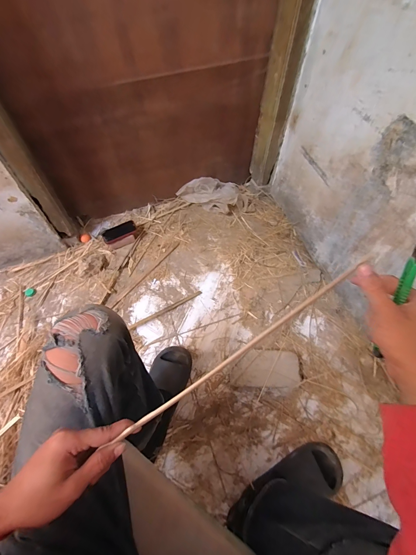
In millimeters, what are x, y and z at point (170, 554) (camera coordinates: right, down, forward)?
(-64, 475, 471)

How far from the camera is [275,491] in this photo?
0.59 m

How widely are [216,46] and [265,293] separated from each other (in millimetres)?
787

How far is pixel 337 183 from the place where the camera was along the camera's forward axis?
0.85 m

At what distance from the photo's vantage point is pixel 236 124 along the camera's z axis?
105.6 centimetres

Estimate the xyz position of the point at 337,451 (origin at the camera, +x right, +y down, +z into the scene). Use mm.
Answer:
(364, 489, 774)

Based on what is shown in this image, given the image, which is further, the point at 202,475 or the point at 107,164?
the point at 107,164

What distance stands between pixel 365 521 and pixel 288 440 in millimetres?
406

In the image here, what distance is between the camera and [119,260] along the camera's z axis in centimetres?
107.4

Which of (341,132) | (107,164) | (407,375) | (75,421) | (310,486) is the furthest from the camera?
(107,164)

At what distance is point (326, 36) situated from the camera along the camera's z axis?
0.73m

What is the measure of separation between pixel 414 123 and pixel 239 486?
0.97m

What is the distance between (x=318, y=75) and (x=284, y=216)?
50.4 cm

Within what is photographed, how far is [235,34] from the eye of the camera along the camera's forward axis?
0.81 metres

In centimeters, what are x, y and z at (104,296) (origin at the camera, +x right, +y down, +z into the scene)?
(-37.8, 6.8, 100.1)

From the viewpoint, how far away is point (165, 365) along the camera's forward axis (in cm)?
83.2

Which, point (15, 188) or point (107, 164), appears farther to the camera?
point (107, 164)

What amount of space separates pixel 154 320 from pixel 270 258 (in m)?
0.50

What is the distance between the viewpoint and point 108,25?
69.9 centimetres

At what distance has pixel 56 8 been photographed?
0.65 m

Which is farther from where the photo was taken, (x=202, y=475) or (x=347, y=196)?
(x=347, y=196)

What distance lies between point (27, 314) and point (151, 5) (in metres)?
0.99

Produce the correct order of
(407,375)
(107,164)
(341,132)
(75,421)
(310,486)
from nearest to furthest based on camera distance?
(407,375), (75,421), (310,486), (341,132), (107,164)
